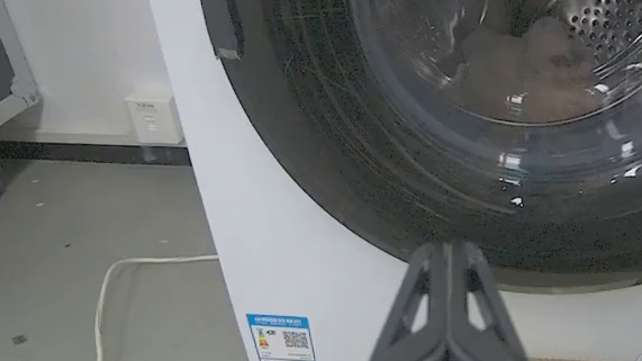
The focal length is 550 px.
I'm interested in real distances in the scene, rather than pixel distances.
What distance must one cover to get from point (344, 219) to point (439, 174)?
8.9 centimetres

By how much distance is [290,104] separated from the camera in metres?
0.439

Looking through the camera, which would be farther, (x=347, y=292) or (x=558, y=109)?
(x=347, y=292)

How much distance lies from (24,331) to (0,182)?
0.467 m

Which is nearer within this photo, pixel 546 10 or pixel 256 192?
pixel 546 10

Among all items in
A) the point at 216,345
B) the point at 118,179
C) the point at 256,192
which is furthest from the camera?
the point at 118,179

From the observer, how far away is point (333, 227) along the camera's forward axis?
52.7 cm

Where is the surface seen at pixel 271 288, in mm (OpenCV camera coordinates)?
(-49, 112, 589)

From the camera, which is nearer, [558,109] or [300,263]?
[558,109]

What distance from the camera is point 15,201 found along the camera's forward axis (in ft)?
3.953

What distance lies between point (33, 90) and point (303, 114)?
96.3 centimetres

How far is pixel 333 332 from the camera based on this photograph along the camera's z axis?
0.602 meters

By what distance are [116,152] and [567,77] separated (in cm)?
104.8

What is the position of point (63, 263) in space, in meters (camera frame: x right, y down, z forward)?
(-0.410, 0.139, 1.002)

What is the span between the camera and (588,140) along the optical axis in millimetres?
444

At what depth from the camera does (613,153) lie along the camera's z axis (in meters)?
0.434

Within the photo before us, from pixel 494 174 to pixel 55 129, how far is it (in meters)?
1.081

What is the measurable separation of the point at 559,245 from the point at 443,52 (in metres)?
0.186

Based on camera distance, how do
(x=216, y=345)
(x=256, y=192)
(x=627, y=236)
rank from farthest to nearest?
(x=216, y=345) > (x=256, y=192) > (x=627, y=236)

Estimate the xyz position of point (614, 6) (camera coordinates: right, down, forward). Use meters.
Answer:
(0.221, -0.136, 0.391)

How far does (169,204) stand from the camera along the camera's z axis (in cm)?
112.0

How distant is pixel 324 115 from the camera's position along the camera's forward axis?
1.443 feet

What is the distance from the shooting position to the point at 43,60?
1.207 m
